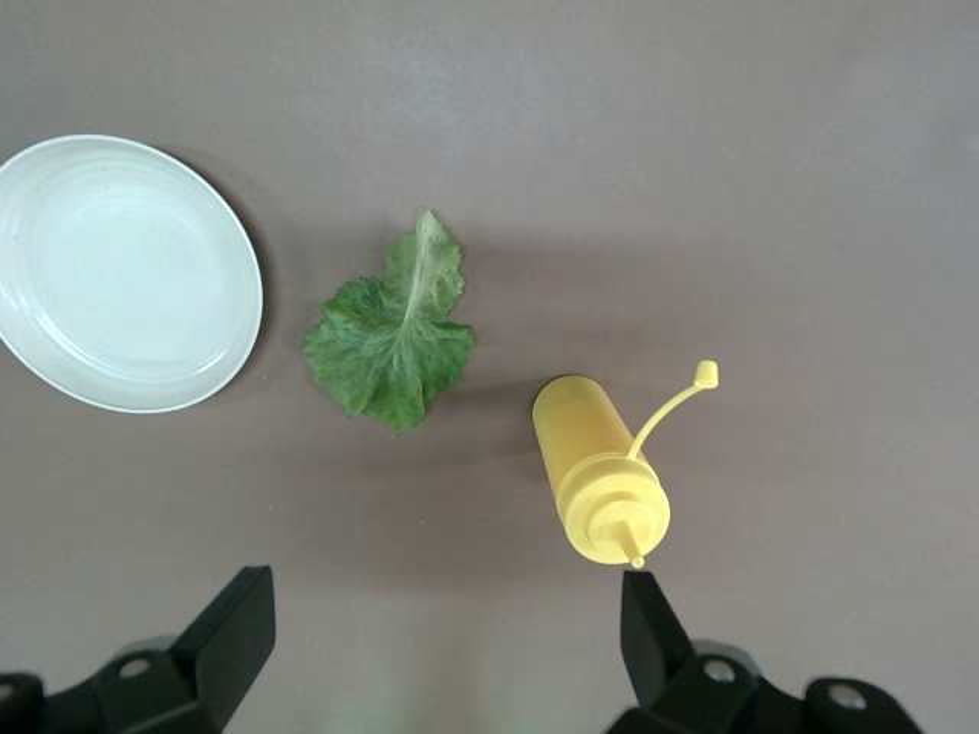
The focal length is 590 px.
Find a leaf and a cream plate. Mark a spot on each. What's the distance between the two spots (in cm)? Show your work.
Leaf: at (386, 350), depth ≈ 45.2 cm
Cream plate: at (130, 282), depth ≈ 43.7 cm
Difference across the image ≈ 19.5 cm
Depth difference = 45.2 - 43.7 = 1.5 cm
Total distance = √(difference across the image² + depth difference²) = √(19.5² + 1.5²) = 19.6 cm
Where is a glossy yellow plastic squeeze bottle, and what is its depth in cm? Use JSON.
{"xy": [609, 497], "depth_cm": 33.1}
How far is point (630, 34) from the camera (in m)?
0.404
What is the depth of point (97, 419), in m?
0.477
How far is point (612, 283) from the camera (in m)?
0.461
